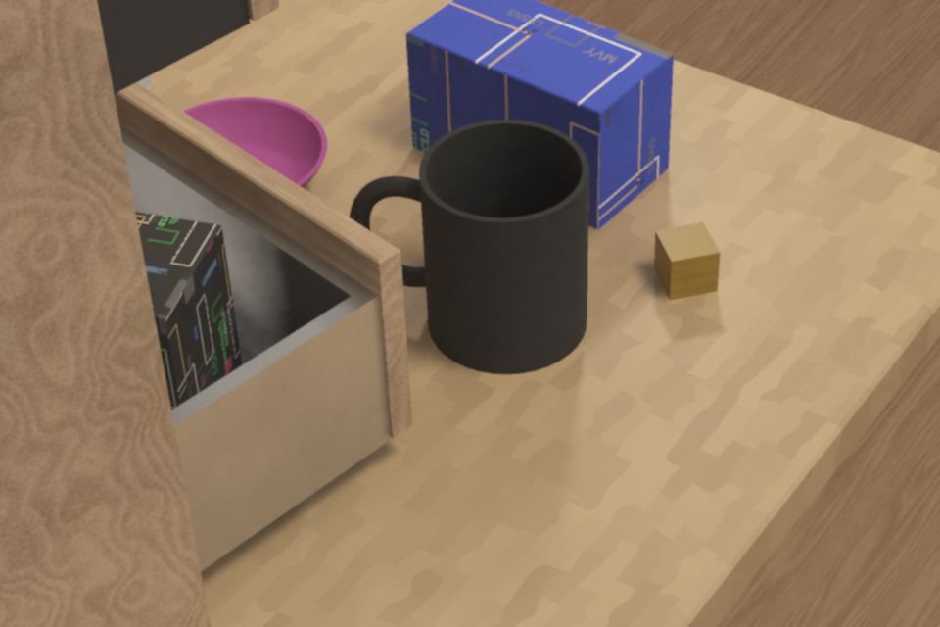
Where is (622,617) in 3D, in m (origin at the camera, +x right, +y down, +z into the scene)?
(0.063, 0.126, 0.805)

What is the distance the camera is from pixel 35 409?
66.2 cm

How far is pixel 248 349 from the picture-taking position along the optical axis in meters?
0.909

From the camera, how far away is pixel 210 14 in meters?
0.668

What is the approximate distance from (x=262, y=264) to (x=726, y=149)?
30.5 cm

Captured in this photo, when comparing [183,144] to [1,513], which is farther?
[183,144]

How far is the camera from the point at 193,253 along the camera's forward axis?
2.708 feet

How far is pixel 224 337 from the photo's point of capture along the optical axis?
86.6cm

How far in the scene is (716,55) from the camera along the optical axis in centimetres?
277.6

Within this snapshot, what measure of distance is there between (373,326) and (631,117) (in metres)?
0.224

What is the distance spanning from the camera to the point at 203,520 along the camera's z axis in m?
0.797

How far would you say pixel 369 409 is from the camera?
0.844m

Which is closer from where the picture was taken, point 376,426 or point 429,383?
point 376,426

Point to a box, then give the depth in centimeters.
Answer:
(546, 87), 96.7 centimeters

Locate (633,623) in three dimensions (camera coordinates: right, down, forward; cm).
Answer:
(6.7, 12.8, 80.3)

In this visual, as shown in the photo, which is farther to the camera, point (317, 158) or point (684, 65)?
point (684, 65)

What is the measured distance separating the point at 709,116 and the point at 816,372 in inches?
8.29

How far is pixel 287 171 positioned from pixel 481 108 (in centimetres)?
11.3
